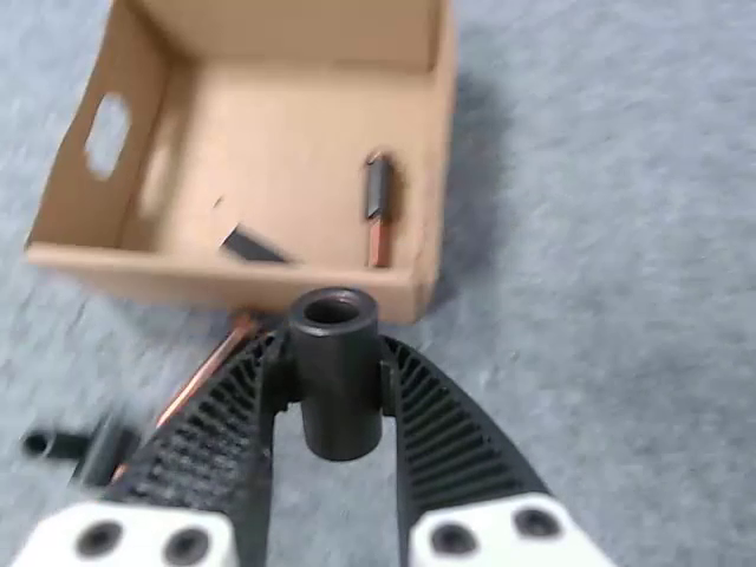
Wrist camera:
[INFO] the smooth black cylindrical sleeve longest dimension (cm): 4
[INFO] 3D distance between the box at pixel column 213, row 277 and the sleeved bolt at pixel column 378, row 208 (cm): 10
[INFO] the box observed depth (cm): 24
